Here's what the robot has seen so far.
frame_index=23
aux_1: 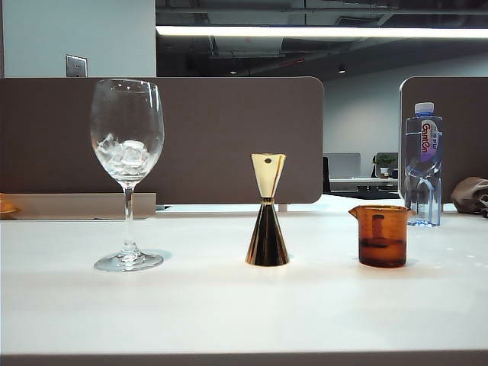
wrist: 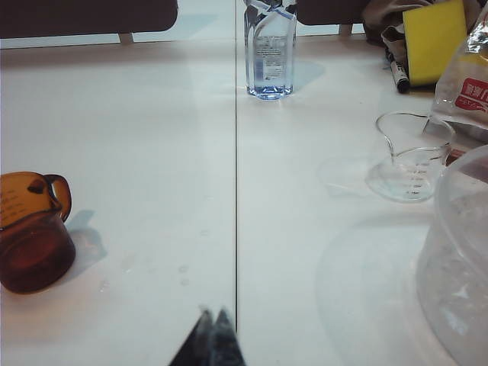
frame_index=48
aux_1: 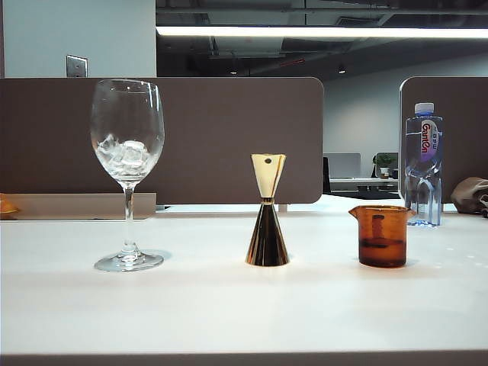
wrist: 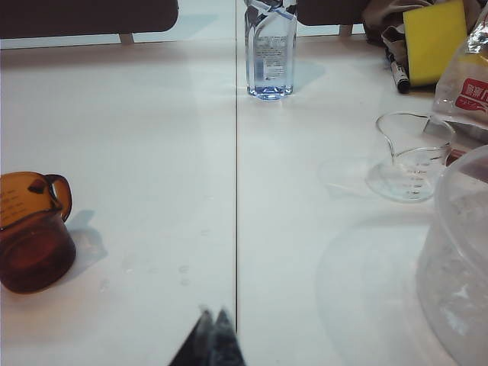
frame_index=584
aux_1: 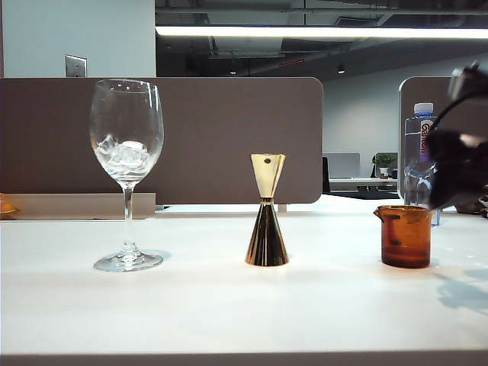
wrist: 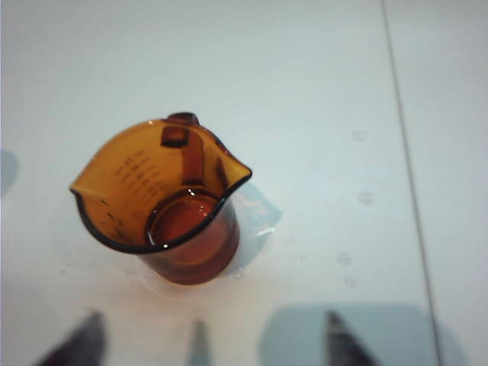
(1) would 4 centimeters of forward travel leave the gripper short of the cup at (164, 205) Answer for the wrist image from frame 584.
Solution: Yep.
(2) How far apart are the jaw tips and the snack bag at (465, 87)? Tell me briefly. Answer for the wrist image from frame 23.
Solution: approx 35.3 centimeters
